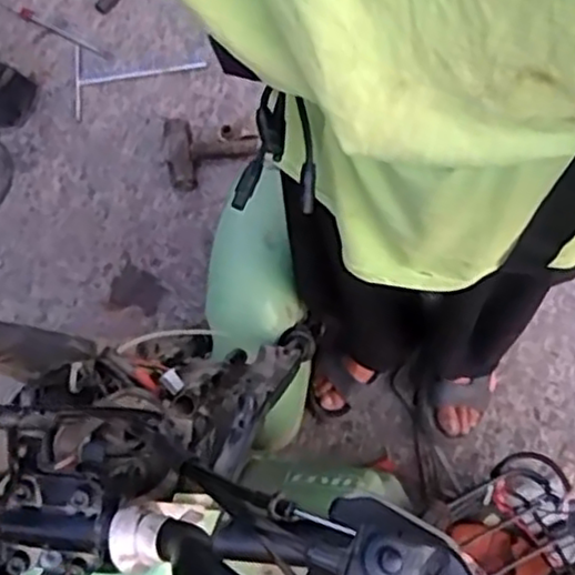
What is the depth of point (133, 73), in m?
1.584
